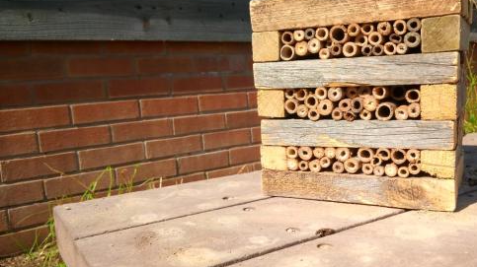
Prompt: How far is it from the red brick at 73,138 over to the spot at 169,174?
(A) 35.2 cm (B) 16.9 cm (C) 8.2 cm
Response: (A)

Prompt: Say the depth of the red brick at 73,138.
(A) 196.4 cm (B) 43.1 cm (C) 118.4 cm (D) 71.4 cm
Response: (A)

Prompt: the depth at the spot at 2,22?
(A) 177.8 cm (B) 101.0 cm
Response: (A)

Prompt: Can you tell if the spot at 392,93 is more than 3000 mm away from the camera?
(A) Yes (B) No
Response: (B)

